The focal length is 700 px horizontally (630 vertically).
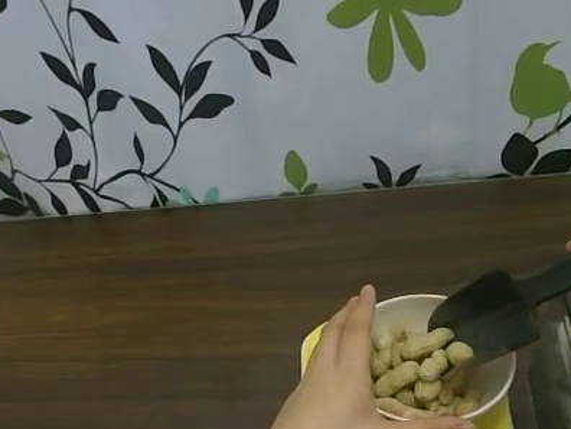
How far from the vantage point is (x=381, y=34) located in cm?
62.4

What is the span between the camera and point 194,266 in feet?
2.262

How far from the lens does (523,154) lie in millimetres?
714

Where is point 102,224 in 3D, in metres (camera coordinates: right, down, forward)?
(-0.202, 0.012, 0.761)

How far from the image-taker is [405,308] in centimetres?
51.3

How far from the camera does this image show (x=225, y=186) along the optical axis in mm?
726

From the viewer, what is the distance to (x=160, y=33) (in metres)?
0.605

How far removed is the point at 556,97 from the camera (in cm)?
66.9

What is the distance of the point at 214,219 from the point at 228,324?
164 millimetres

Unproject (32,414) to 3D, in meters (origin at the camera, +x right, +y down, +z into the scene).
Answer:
(-0.219, 0.190, 0.562)

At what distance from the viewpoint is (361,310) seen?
455 mm

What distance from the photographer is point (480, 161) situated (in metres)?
0.717

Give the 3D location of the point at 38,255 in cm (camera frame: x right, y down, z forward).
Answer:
(-26.5, 4.7, 72.8)
